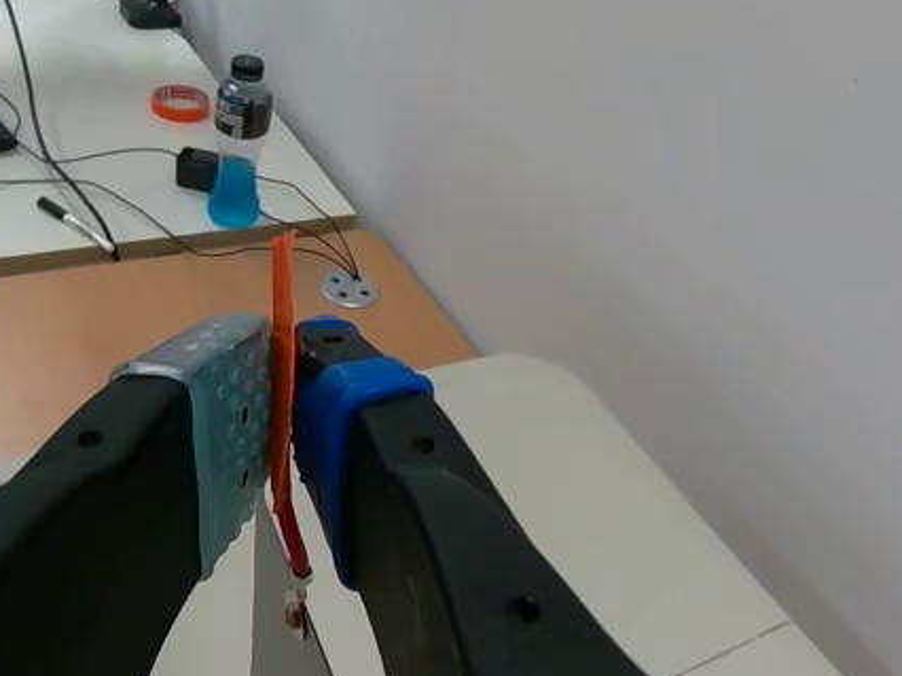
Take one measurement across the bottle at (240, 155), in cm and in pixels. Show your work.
True size ≈ 22.3 cm
Opposite edges: (236, 228), (247, 57)
Apparent size = √((247 - 236)² + (228 - 57)²) = 171 px
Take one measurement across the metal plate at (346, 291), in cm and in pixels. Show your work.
True size ≈ 7.2 cm
Opposite edges: (322, 283), (378, 295)
Apparent size = √((378 - 322)² + (295 - 283)²) = 57 px
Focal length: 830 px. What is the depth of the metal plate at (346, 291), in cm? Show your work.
Distance = focal length × true size / apparent size = 830 × 7.2 / 57 = 104.8 cm
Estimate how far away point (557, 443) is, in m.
0.603
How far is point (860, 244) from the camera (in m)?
0.575
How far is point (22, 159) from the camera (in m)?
1.113
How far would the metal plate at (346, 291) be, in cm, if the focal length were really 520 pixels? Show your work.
Distance = focal length × true size / apparent size = 520 × 7.2 / 57 = 65.7 cm
